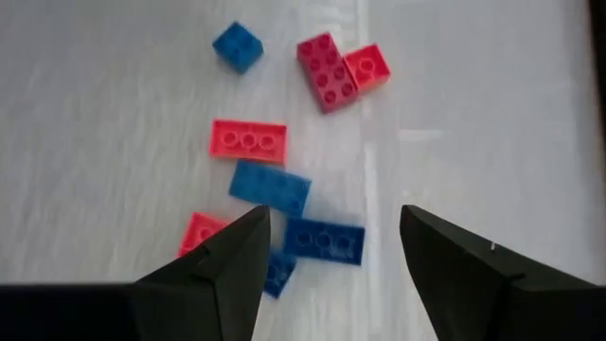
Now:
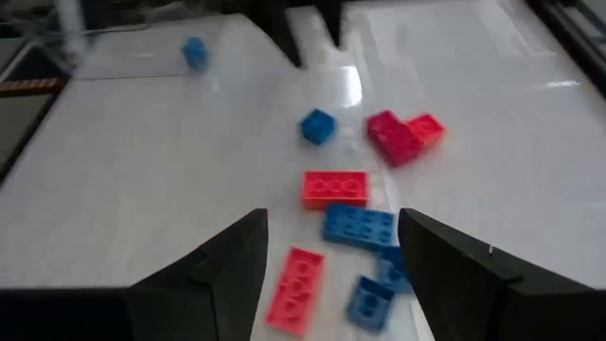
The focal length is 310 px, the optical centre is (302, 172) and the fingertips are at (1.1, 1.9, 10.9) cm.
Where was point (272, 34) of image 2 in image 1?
out of view
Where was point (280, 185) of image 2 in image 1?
[189, 123]
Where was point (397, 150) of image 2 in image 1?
[329, 94]
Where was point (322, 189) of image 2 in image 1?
[233, 144]
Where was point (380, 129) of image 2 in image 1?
[312, 62]
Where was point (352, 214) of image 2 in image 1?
[266, 173]
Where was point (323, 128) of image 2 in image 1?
[242, 52]
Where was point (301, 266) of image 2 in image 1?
[204, 232]
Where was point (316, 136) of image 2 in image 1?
[235, 62]
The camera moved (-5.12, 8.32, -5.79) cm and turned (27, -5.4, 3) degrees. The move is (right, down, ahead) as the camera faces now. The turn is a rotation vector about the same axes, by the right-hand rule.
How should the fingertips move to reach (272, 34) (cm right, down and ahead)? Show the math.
Same point in image 1: out of view, so can't triangulate
Depth ≈ 25.9 cm
Right of the camera = (x - centre x) · depth / focal length = (272 - 302) · 25.9 / 310 = -2.5 cm
Down from the camera = (y - centre y) · depth / focal length = (34 - 172) · 25.9 / 310 = -11.5 cm
From the fingertips = (right, down, depth) - fingertips = (-2.5, -11.5, 25.9) - (1.1, 1.9, 10.9) = (-3.6, -13.4, 15.0) cm
Between the fingers? no
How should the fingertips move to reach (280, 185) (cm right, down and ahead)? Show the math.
Same point in image 1: (189, 123)
Lens distortion: small
Corrected for the turn = (189, 123) rotated by (-27, 5.4, -3) degrees = (219, 278)
Disparity in y = 278 - 185 = 93 px
Pixels from centre = 278 - 172 = 106 px
Depth = (focal length · move down - pixels from centre · move ahead) / disparity = (310 · 8.32 - 106 · (-5.79)) / 93 = (2579.2 - (-613.74)) / 93 = 3192.94 / 93 = 34.3 cm
Right of the camera = (x - centre x) · depth / focal length = (280 - 302) · 34.3 / 310 = -2.4 cm
Down from the camera = (y - centre y) · depth / focal length = (185 - 172) · 34.3 / 310 = 1.4 cm
From the fingertips = (right, down, depth) - fingertips = (-2.4, 1.4, 34.3) - (1.1, 1.9, 10.9) = (-3.5, -0.5, 23.4) cm
Between the fingers? no
